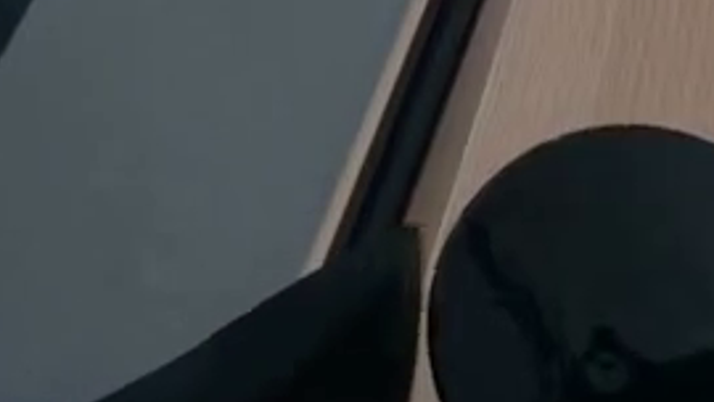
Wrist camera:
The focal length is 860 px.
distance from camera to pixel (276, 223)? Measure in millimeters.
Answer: It's 1184 millimeters away.
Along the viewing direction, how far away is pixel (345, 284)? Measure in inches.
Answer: Close to 3.5 inches.
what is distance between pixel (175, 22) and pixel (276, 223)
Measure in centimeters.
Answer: Somewhere around 35.9 centimeters.
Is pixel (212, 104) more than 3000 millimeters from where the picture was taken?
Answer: nope
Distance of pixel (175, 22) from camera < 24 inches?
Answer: nope
